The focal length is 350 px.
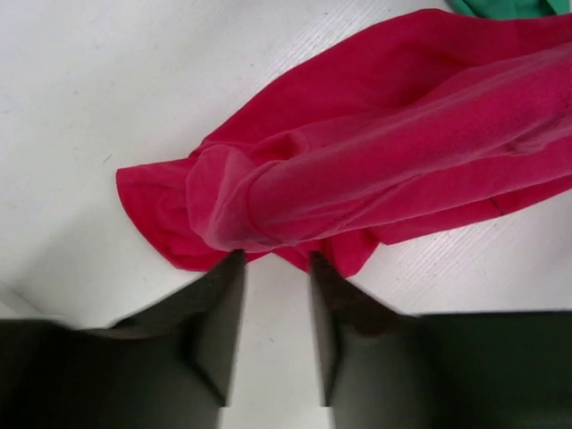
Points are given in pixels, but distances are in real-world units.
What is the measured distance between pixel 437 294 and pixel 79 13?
41.4cm

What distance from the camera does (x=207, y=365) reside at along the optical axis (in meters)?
0.089

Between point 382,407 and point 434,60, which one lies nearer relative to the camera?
point 382,407

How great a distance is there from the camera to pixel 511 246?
0.329 metres

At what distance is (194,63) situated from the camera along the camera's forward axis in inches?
12.28

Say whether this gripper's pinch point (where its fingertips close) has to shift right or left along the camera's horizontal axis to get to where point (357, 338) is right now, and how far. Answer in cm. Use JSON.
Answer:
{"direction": "right", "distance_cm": 1.7}

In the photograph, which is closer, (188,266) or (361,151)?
(361,151)

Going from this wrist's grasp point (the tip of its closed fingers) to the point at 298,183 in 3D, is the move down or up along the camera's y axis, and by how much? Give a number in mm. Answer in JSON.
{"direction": "up", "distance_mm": 33}

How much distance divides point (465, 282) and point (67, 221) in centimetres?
37.5

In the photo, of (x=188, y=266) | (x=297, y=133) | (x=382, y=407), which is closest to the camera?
(x=382, y=407)

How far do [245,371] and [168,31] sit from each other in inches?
12.57

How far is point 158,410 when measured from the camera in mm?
64

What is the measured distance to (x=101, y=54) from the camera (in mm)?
309

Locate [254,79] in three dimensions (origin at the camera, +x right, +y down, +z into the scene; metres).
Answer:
(-0.031, -0.126, 0.314)

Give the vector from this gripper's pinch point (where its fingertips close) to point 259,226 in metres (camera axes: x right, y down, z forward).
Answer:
(-0.009, -0.013, 0.025)

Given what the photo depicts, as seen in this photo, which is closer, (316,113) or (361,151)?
(361,151)

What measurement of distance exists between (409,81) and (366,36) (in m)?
0.053

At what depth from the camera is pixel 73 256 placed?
1.045ft

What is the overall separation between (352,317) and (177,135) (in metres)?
0.282

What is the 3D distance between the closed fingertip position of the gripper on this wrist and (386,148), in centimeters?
6.9

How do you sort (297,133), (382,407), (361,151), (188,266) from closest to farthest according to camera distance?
(382,407), (361,151), (297,133), (188,266)

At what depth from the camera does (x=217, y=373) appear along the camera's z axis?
101mm

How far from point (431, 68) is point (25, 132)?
36.2 cm

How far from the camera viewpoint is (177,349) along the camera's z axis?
66 millimetres

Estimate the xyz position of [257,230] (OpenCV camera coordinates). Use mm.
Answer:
(-15, 5, 176)

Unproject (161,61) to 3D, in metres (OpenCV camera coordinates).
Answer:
(-0.114, -0.142, 0.311)

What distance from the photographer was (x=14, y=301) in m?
0.315
